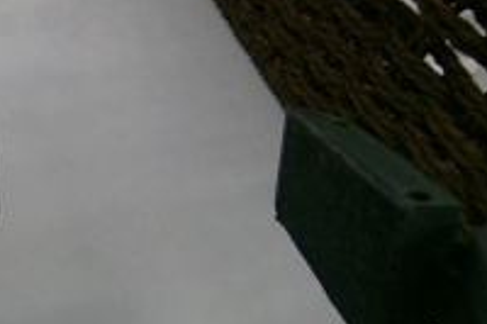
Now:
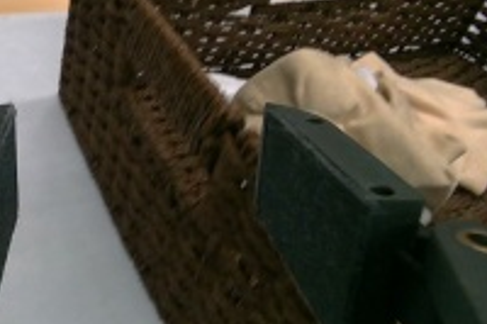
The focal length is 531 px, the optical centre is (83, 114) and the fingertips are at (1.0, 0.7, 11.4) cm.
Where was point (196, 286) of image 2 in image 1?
[351, 59]
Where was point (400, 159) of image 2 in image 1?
out of view
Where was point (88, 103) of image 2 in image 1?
out of view
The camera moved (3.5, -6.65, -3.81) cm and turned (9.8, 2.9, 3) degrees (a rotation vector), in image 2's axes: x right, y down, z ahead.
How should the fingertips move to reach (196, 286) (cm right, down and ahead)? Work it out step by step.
Match in image 1: (351, 59)
Lens distortion: small
With the camera's turn undone = (351, 59) rotated by (-9.8, -2.9, -3) degrees = (316, 137)
Disparity in y = 137 - 286 = -149 px
Pixels from centre = 137 - 114 = 23 px
Depth = (focal length * move down - pixels from centre * move ahead) / disparity = (531 * (-6.65) - 23 * (-3.81)) / (-149) = (-3531.15 - (-87.63)) / (-149) = -3443.52 / (-149) = 23.1 cm
Right of the camera = (x - centre x) * depth / focal length = (196 - 83) * 23.1 / 531 = 4.9 cm
Down from the camera = (y - centre y) * depth / focal length = (286 - 114) * 23.1 / 531 = 7.5 cm
From the fingertips = (right, down, depth) - fingertips = (4.9, 7.5, 23.1) - (1.0, 0.7, 11.4) = (3.9, 6.8, 11.7) cm
Would closing now pinch that exact spot? no
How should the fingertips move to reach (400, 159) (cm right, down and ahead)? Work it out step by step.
Match in image 1: out of view, so can't triangulate
Depth by eye: about 26.9 cm
Right of the camera = (x - centre x) * depth / focal length = (400 - 83) * 26.9 / 531 = 16.1 cm
Down from the camera = (y - centre y) * depth / focal length = (159 - 114) * 26.9 / 531 = 2.3 cm
From the fingertips = (right, down, depth) - fingertips = (16.1, 2.3, 26.9) - (1.0, 0.7, 11.4) = (15.1, 1.6, 15.5) cm
Would closing now pinch that exact spot? no
